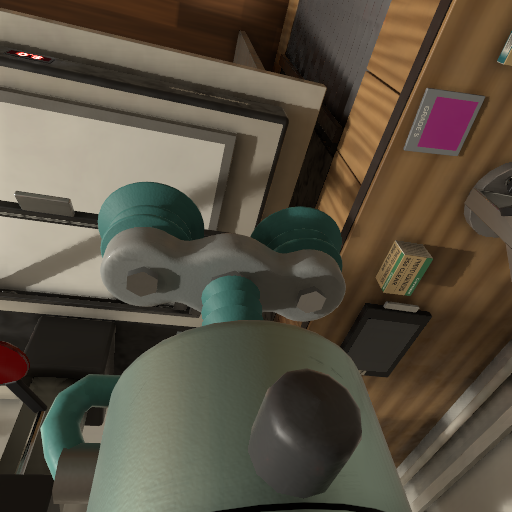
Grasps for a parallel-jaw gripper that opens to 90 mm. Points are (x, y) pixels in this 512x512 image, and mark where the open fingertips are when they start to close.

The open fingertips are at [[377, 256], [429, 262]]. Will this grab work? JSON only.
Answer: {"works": true}

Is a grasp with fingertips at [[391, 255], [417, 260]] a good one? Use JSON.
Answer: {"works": false, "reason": "too_narrow"}

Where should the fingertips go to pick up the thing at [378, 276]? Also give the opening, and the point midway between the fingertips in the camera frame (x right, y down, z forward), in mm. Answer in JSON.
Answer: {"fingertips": [[375, 285], [398, 238]], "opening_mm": 86, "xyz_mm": [189, 10, 580]}

